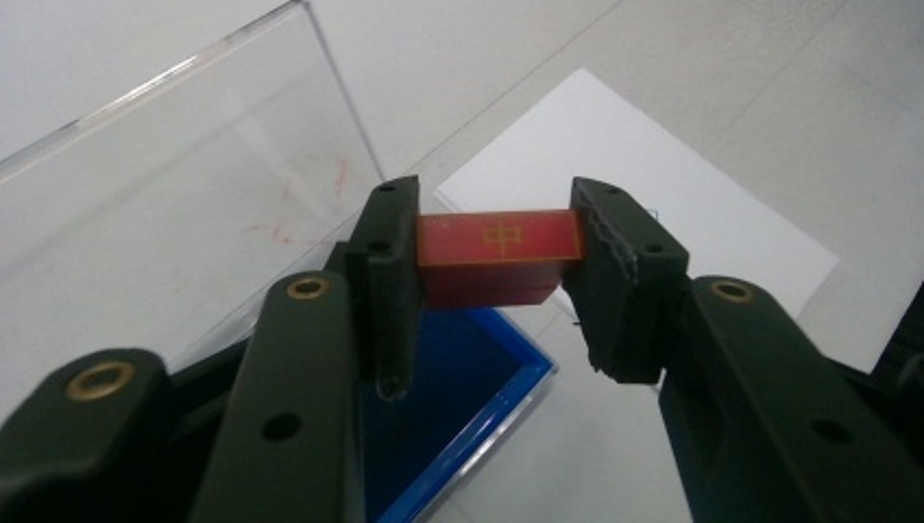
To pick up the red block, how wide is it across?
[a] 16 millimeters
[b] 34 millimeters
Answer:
[b]
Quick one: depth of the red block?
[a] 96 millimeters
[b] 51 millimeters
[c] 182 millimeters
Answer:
[a]
